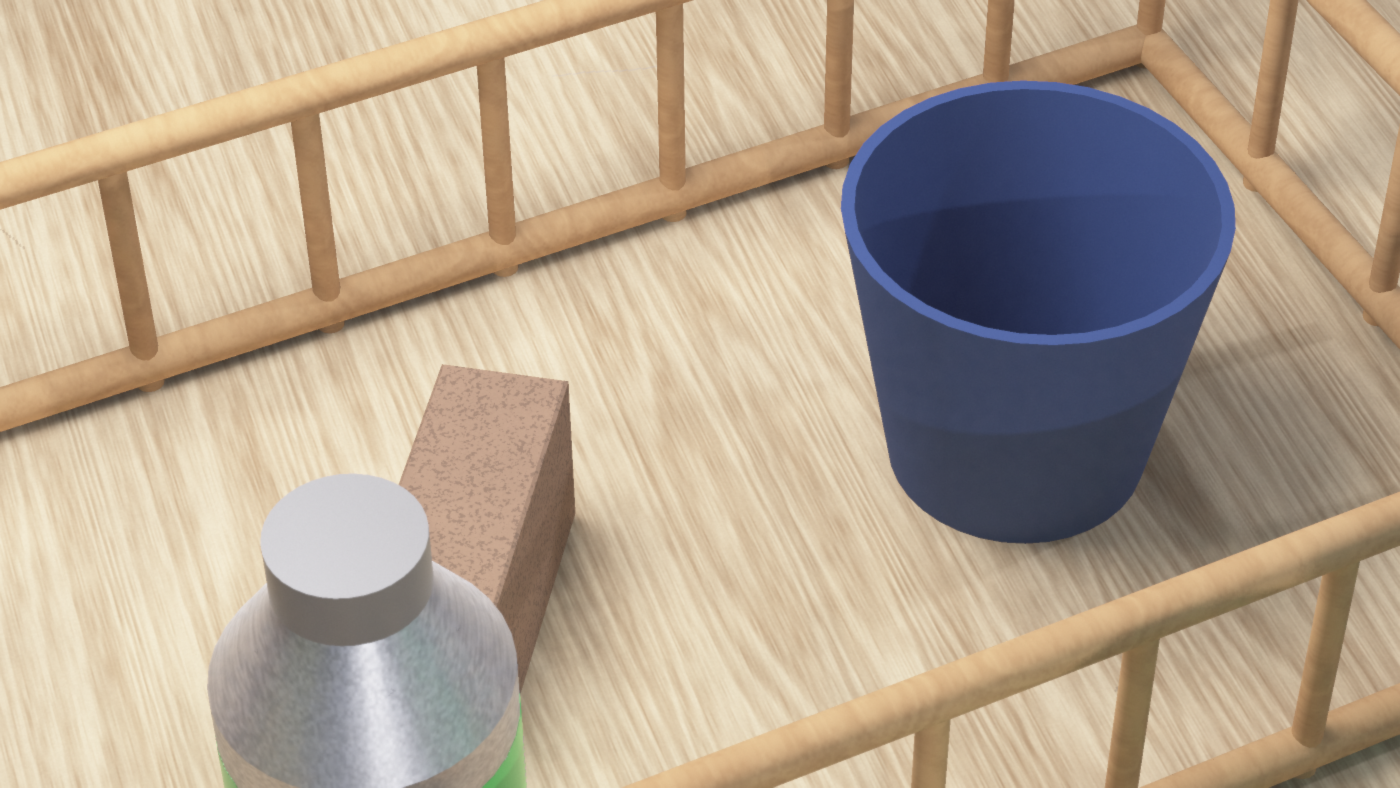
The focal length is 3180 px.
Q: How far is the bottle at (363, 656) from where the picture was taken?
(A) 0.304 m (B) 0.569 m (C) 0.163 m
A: (B) 0.569 m
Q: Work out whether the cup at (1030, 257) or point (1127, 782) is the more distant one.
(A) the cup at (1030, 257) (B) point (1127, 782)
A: (A) the cup at (1030, 257)
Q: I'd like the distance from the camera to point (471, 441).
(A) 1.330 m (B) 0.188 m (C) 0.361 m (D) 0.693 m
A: (D) 0.693 m
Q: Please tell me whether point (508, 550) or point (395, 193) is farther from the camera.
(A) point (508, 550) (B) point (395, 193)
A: (B) point (395, 193)
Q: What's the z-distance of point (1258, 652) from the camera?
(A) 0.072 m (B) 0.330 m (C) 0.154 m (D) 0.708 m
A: (D) 0.708 m
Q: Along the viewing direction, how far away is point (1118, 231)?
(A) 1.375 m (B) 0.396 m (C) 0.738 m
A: (C) 0.738 m
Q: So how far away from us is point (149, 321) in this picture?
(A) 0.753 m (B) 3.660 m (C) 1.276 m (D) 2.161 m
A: (A) 0.753 m
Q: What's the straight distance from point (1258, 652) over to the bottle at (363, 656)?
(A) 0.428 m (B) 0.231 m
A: (B) 0.231 m
